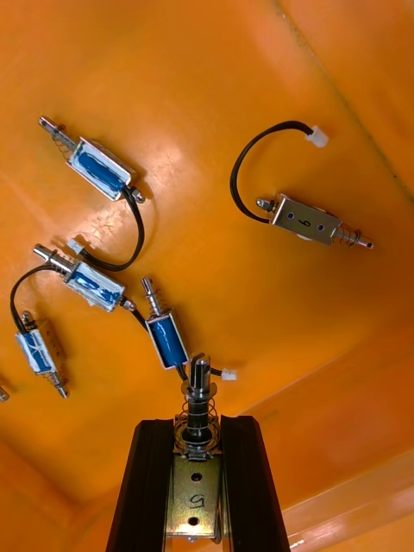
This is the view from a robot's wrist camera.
Estimate how far the point at (19,59) lies from the point at (353,262) in the physical scene.
=> 0.192 m
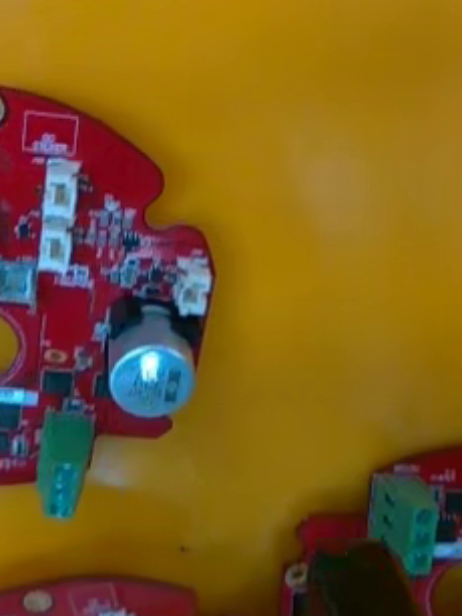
Estimate how far the point at (260,289) lies from the point at (354,17) in the physical scene.
=> 0.059 m
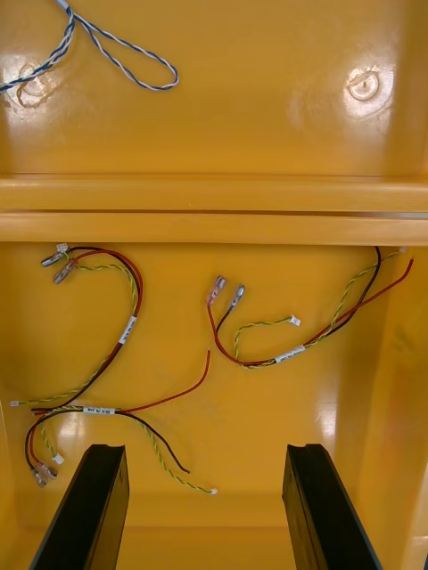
Estimate how far the point at (415,415) lies from the point at (285,359) in the physical scene.
=> 0.092 m
